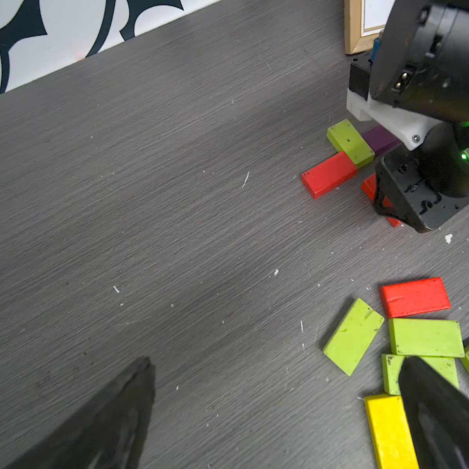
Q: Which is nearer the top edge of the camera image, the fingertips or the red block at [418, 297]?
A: the red block at [418, 297]
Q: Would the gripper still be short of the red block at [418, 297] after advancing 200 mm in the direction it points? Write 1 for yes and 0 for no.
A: 0
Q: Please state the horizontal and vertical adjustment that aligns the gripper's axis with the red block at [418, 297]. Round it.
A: right by 14 cm, then down by 8 cm
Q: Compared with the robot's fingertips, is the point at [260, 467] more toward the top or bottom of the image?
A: bottom
